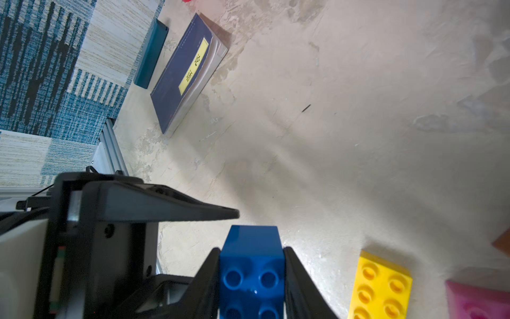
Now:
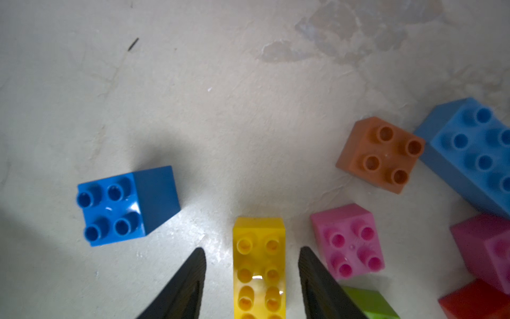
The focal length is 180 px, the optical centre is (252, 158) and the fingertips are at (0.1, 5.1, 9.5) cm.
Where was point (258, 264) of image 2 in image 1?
[380, 295]
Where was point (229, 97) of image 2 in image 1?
[373, 153]
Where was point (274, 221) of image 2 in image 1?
[400, 268]
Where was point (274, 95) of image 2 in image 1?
[420, 158]
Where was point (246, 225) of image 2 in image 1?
[371, 258]
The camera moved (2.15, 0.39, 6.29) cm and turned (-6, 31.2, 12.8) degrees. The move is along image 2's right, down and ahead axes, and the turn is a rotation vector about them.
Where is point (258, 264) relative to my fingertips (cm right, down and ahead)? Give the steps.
In image 1: (380, 295)
Lens distortion: small, but non-square pixels can throw off triangulation
Depth ≈ 10.7 cm
Right of the camera ≈ 0.4 cm
Down from the camera ≈ 5.9 cm
Offset = (right, down, depth) - fingertips = (0.4, 5.9, 10.7) - (0.1, 5.1, 9.5) = (0.3, 0.8, 1.2) cm
Between the fingers? maybe
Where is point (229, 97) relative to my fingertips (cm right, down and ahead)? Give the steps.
In image 1: (373, 153)
Lens distortion: small
With the camera's turn undone = (373, 153) rotated by (6, -31.2, -12.8) degrees = (257, 124)
Disparity in x = 257 - 229 = 28 px
Pixels from centre = 257 - 252 = 5 px
Depth = (focal length · move right - pixels from centre · move ahead) / disparity = (180 · 2.15 - 5 · 6.29) / 28 = (387 - 31.45) / 28 = 355.55 / 28 = 12.7 cm
Right of the camera ≈ -1.6 cm
Down from the camera ≈ -4.0 cm
Offset = (right, down, depth) - fingertips = (-1.6, -4.0, 12.7) - (0.1, 5.1, 9.5) = (-1.7, -9.1, 3.2) cm
Between the fingers? no
